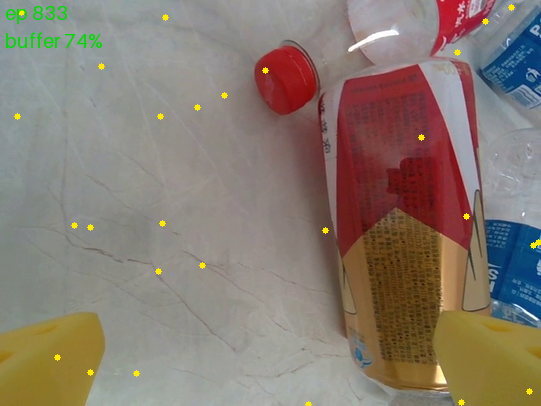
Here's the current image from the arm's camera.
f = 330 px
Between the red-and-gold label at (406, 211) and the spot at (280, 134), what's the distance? 80 millimeters
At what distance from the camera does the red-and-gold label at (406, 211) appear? 136 millimeters
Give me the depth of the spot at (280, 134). 183 millimeters
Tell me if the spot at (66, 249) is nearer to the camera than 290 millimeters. yes
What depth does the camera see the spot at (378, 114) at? 138 millimeters
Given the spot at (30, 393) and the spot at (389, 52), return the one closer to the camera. the spot at (30, 393)
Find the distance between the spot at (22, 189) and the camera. 132 millimeters
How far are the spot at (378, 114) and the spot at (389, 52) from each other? 58 millimeters
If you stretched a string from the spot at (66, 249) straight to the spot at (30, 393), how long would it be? 81 millimeters
